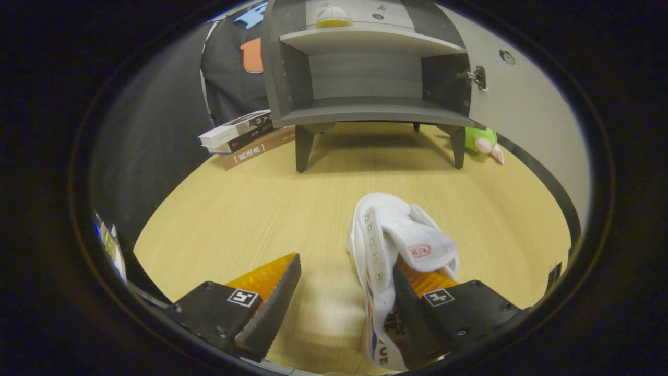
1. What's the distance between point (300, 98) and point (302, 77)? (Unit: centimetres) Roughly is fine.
~9 cm
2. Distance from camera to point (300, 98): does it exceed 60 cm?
no
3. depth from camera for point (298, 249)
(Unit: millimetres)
~184 mm
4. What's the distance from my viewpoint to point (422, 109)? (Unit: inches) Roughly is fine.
~11 in
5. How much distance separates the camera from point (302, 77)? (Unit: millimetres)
~339 mm
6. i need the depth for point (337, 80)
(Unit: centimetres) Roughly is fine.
~41 cm
